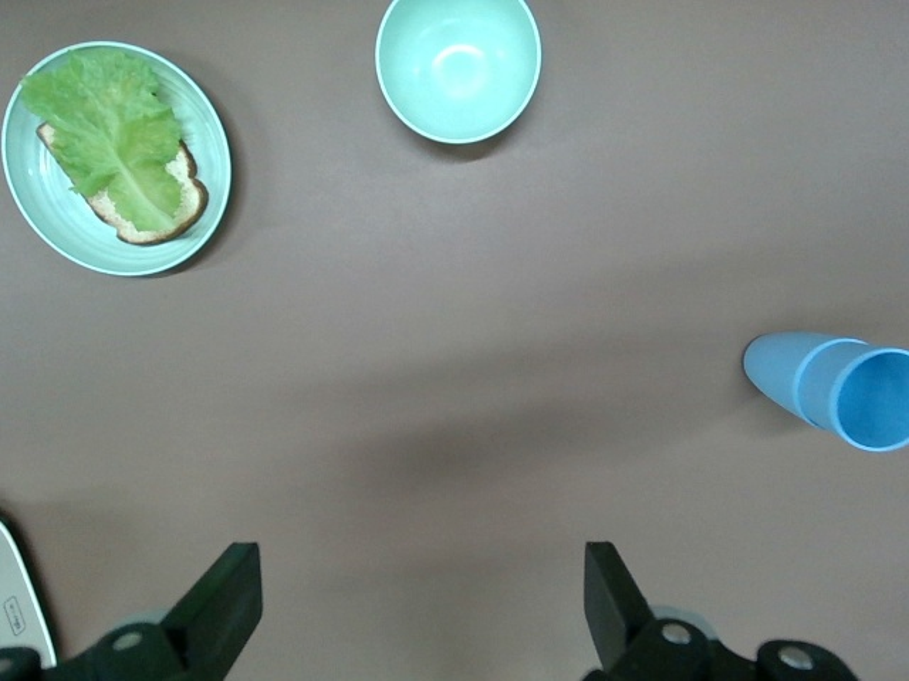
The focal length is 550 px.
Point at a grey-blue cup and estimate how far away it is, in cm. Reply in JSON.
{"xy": [841, 383], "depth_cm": 39.8}
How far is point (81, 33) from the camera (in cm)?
48.1
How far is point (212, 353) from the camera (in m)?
0.53
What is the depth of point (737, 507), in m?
0.57
